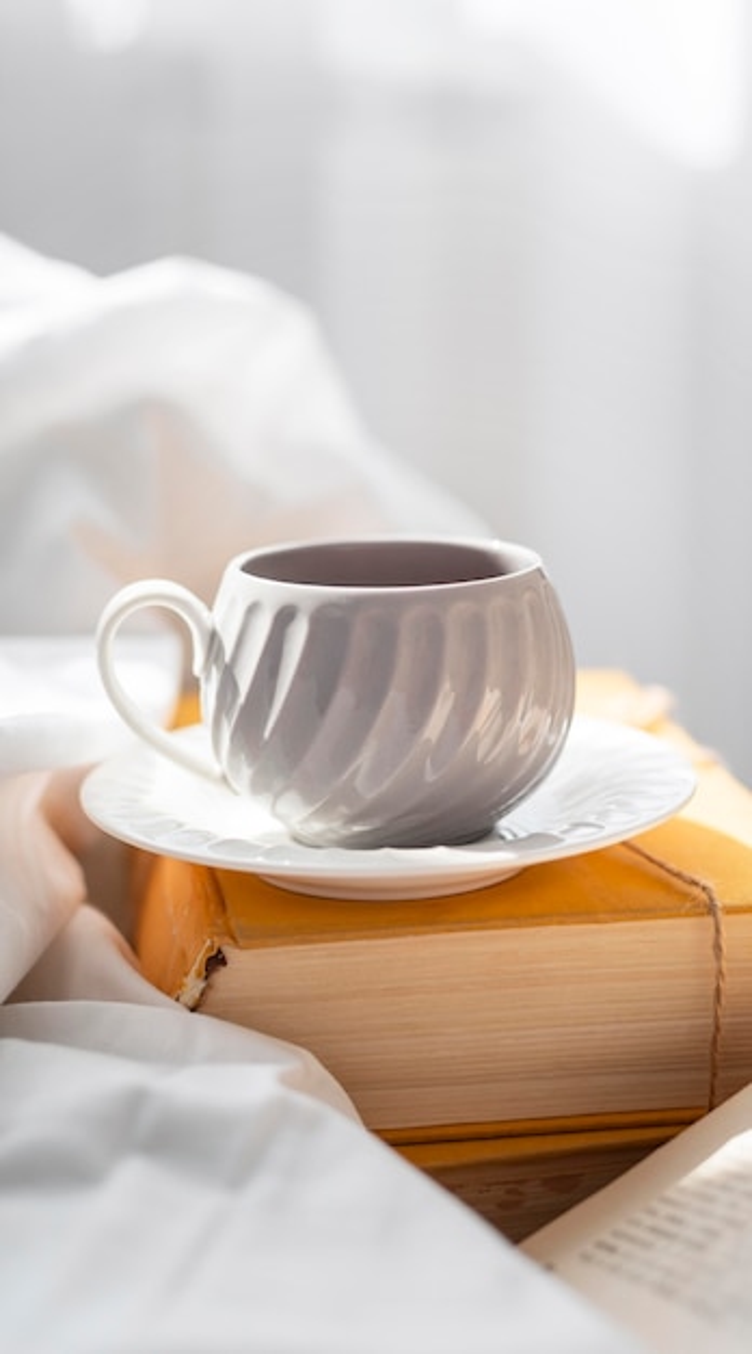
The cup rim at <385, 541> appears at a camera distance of 0.64 metres.
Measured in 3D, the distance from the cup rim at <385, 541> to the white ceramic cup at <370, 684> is 0.08 metres.
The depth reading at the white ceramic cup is 0.57 metres.
